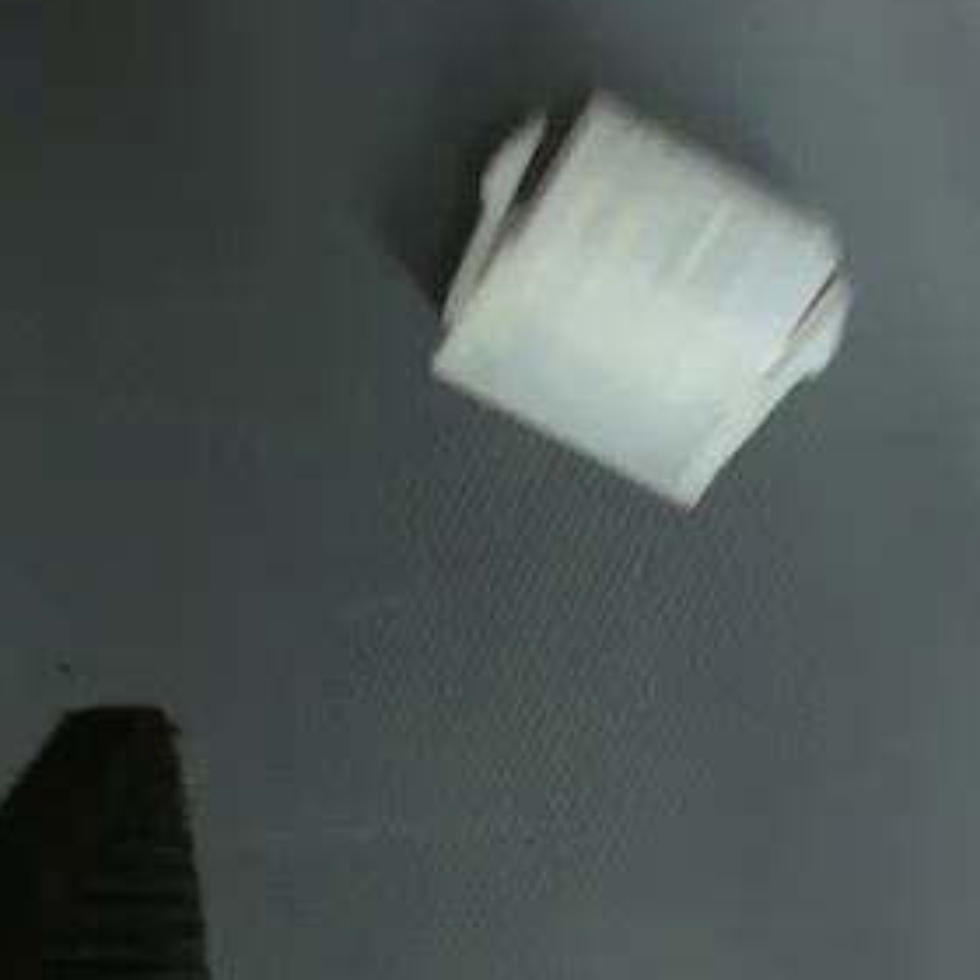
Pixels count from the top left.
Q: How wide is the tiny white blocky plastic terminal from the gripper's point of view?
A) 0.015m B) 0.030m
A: B) 0.030m
